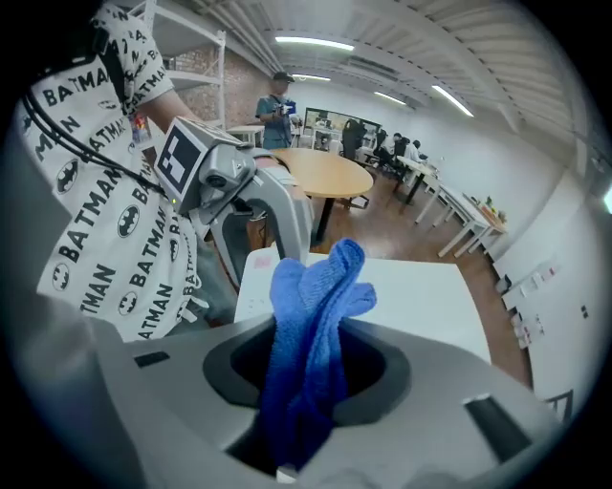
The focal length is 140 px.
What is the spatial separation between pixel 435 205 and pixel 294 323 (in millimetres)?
4390

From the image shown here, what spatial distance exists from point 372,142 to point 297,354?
21.399 ft

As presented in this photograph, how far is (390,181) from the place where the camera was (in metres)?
3.347

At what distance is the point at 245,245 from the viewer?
0.549ft

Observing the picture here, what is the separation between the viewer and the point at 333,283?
8.9 centimetres

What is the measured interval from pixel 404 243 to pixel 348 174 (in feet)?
4.583

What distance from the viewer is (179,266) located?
0.633 ft

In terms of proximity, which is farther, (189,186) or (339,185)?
(339,185)

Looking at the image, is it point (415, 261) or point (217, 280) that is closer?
point (217, 280)

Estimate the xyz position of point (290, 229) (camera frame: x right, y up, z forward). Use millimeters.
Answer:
(-14, 10, 121)

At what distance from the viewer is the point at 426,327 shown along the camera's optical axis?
319 mm

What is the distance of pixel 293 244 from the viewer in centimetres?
12.4

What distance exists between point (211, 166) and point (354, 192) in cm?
86.0

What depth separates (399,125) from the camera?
3.927 meters

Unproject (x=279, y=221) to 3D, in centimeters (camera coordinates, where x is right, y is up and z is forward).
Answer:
(-2.4, 1.8, 12.2)

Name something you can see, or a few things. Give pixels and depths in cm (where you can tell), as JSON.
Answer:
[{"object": "person", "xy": [278, 108]}, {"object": "blue cloth", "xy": [314, 315], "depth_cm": 8.5}]

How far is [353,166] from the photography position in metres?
1.202

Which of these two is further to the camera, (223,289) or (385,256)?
(385,256)
